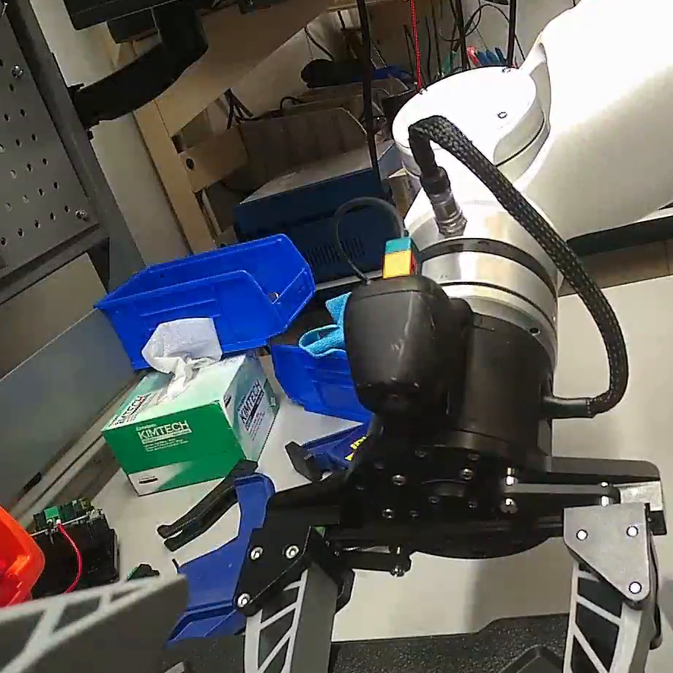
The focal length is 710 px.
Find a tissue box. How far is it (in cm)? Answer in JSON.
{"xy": [170, 439], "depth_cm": 62.0}
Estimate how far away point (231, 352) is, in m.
0.677
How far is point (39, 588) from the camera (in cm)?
50.6
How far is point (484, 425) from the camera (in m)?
0.239
